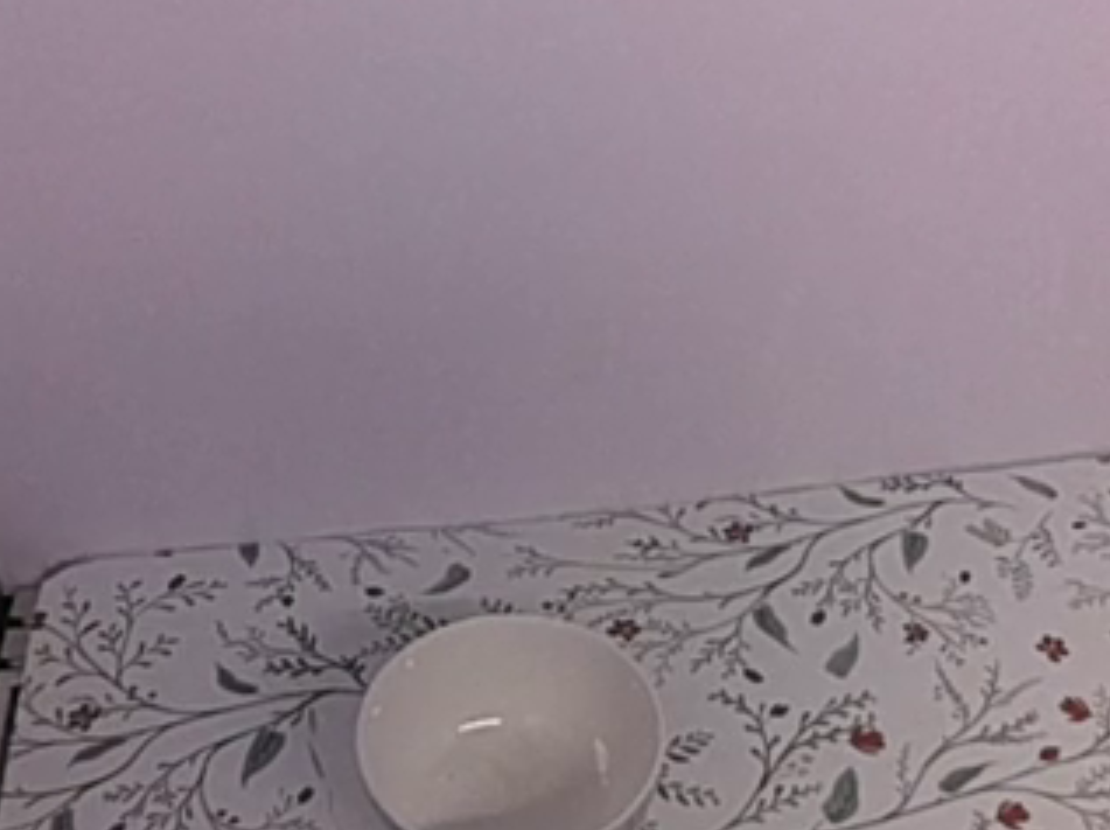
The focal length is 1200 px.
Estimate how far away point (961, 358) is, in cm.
62.3
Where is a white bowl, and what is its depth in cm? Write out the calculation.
Pixel: (509, 730)
Opposite edges: (358, 749), (660, 749)
Size in pixels = 660 − 358 = 302 px
True size ≈ 11.4 cm
Depth = focal length × true size / size in pixels = 1200 × 11.4 / 302 = 45.3 cm
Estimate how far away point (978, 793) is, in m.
0.492
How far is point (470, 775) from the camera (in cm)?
46.0
